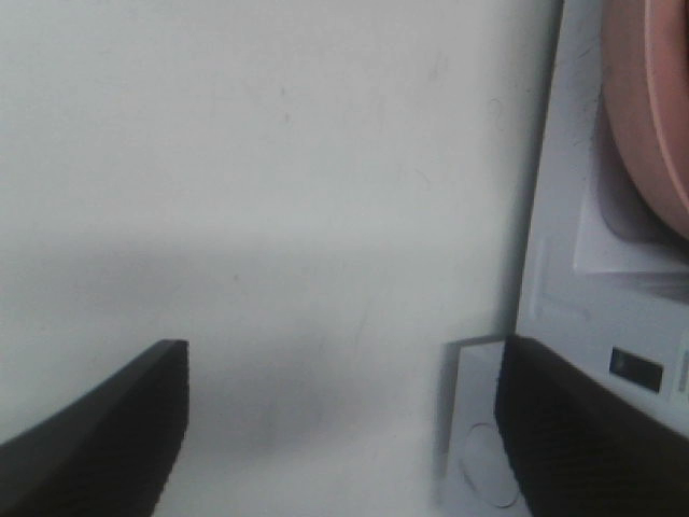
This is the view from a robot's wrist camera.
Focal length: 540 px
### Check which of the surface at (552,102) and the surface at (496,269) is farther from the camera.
Looks like the surface at (496,269).

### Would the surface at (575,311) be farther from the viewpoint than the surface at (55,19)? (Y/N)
Y

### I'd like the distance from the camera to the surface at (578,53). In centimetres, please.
Roughly 23.3 centimetres.

